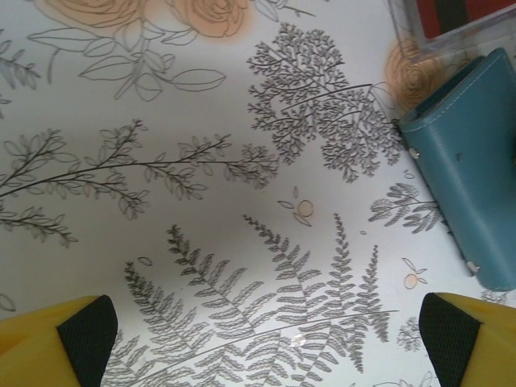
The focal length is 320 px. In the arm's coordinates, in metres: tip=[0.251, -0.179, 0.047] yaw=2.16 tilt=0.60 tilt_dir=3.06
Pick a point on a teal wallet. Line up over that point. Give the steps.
Teal wallet: at (459, 133)
Where the gripper would land: (232, 280)
Offset right in the picture ~ 0.102 m
Offset up in the picture ~ 0.061 m
Picture right, in the arm's axes = (cos(yaw), sin(yaw)) = (cos(2.16), sin(2.16)) = (-0.556, 0.831)
Picture up, in the arm's axes = (-sin(yaw), cos(yaw)) = (-0.831, -0.556)
Move = offset right * picture right + offset up * picture up = 0.102 * (-0.556, 0.831) + 0.061 * (-0.831, -0.556) = (-0.107, 0.051) m
Target = tip + move = (0.251, -0.179) + (-0.107, 0.051) = (0.144, -0.128) m
Distance to move = sqrt((-0.107)**2 + 0.051**2) = 0.119 m
Lined up before moving (within 0.02 m)? 0.119 >= 0.02, so no
